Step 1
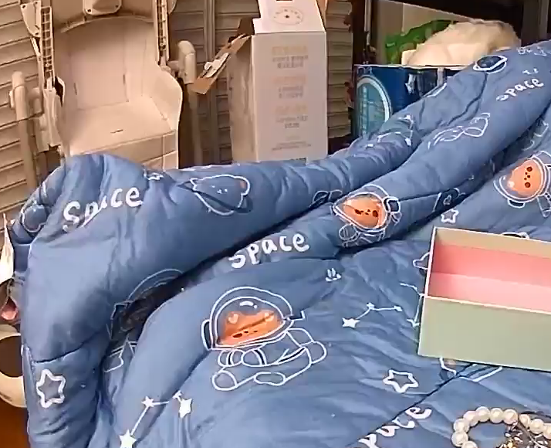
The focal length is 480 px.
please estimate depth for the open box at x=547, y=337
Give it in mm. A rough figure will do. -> 281 millimeters or so.
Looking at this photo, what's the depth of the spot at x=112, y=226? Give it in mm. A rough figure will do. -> Its depth is about 363 millimeters.
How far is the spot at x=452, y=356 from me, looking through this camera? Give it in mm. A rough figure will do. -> 311 millimeters, roughly.
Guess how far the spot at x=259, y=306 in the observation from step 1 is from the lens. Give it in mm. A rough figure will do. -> Approximately 361 millimeters.
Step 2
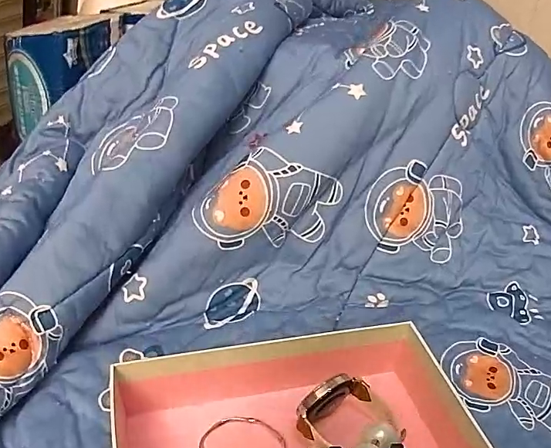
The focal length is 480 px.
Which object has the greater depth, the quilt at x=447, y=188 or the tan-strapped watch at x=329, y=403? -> The more distant is the quilt.
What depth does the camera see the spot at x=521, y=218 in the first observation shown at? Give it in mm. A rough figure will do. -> Maybe 492 millimeters.
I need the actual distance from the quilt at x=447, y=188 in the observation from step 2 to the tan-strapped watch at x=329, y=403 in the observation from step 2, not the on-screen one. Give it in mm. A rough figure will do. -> Around 231 millimeters, point to point.
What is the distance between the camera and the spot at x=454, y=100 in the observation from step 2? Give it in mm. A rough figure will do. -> Estimated at 398 millimeters.
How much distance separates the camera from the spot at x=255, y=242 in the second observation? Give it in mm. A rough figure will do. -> Its depth is about 366 millimeters.
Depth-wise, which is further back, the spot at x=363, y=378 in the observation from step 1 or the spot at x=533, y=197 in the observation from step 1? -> The spot at x=533, y=197 in the observation from step 1 is more distant.
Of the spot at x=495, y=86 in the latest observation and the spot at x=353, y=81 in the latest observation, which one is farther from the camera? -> The spot at x=495, y=86 in the latest observation sits farther back.
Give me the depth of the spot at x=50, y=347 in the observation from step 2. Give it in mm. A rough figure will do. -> The depth is 285 millimeters.
